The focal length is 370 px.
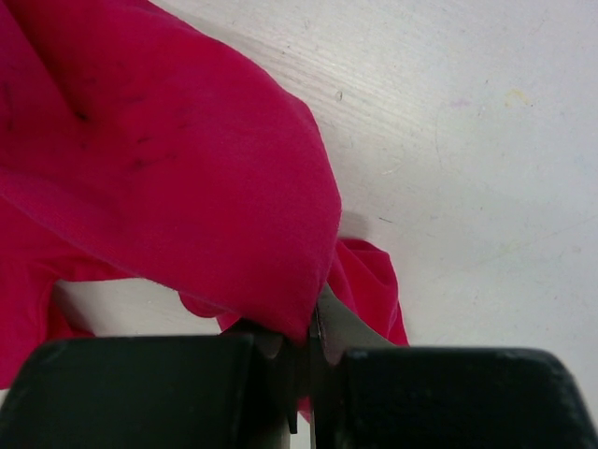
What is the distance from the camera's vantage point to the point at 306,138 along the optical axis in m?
0.164

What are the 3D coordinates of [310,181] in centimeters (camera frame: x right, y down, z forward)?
(0.2, -2.0, 15.0)

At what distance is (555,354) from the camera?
0.298 meters

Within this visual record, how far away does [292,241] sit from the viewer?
123 millimetres

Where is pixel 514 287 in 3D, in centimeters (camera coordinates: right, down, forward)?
(15.5, 4.3, 27.2)

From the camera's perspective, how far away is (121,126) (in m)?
0.174

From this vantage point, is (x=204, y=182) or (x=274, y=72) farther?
(x=274, y=72)

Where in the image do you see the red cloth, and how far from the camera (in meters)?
[188, 187], 0.148 meters

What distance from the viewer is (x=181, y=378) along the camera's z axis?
0.103 ft

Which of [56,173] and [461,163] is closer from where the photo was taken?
[56,173]

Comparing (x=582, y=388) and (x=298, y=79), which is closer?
(x=298, y=79)

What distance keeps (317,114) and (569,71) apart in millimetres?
160

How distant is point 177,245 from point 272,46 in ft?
0.418

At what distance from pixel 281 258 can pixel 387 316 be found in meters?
0.130

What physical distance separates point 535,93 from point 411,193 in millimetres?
97

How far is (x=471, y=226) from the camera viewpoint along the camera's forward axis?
25.0 cm

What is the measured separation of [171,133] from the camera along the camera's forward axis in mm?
166

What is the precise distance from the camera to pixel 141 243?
13.9 centimetres
